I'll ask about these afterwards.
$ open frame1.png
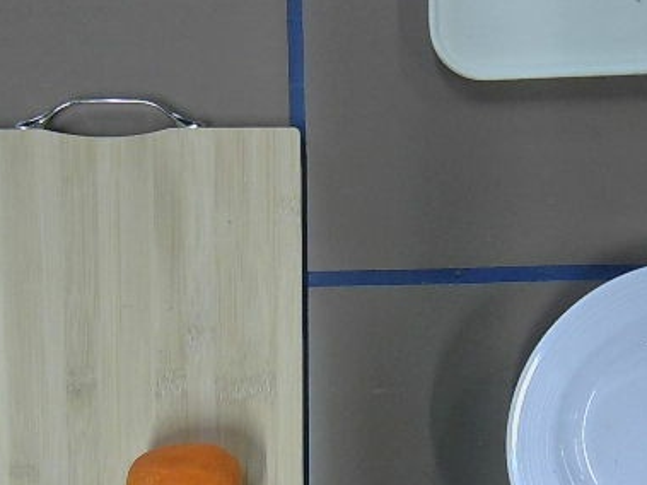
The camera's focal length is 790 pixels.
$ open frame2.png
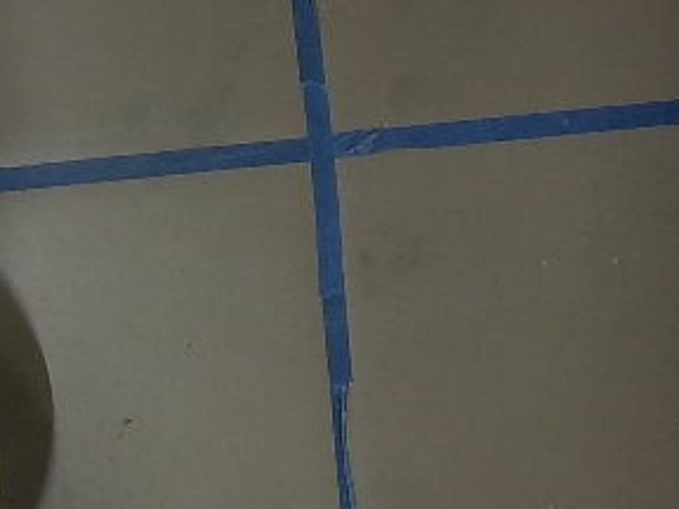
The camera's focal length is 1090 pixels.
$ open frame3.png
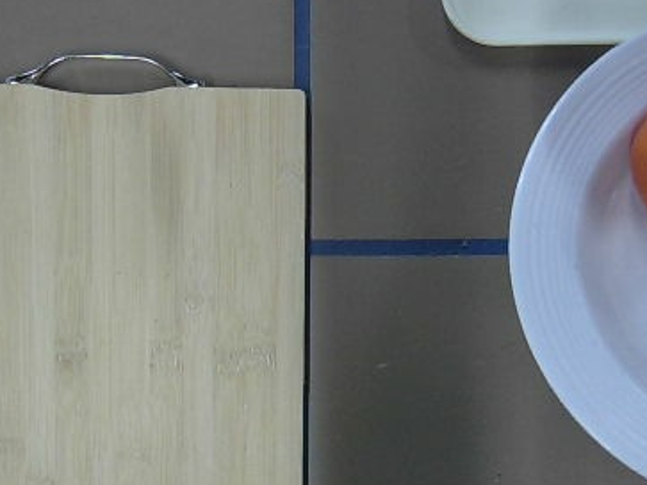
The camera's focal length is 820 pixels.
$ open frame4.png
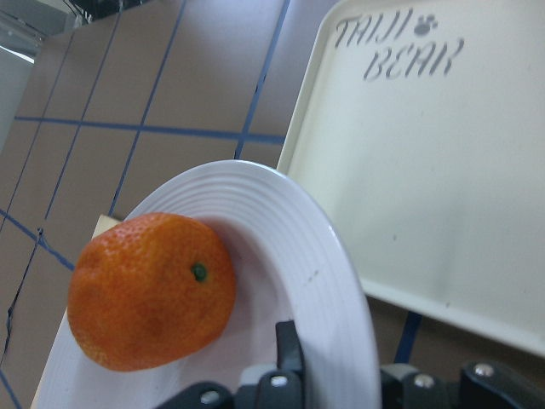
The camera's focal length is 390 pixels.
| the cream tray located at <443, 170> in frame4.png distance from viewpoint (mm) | 296 |
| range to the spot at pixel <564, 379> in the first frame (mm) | 495 |
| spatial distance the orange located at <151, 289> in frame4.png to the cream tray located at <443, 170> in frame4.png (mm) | 230 |
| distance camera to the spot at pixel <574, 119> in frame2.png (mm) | 447 |
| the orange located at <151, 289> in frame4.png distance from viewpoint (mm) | 160 |
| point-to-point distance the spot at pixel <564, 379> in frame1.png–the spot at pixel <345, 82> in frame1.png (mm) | 232 |
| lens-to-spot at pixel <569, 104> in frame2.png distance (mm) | 446 |
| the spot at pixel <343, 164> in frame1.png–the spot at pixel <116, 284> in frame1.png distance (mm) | 165 |
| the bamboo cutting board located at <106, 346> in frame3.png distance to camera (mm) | 506 |
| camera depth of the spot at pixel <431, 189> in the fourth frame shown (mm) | 298 |
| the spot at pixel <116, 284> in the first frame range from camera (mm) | 504 |
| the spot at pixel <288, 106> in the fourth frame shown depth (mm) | 422 |
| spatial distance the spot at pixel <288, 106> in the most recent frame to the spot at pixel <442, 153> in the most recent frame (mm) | 180 |
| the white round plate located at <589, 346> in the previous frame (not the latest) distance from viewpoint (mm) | 449 |
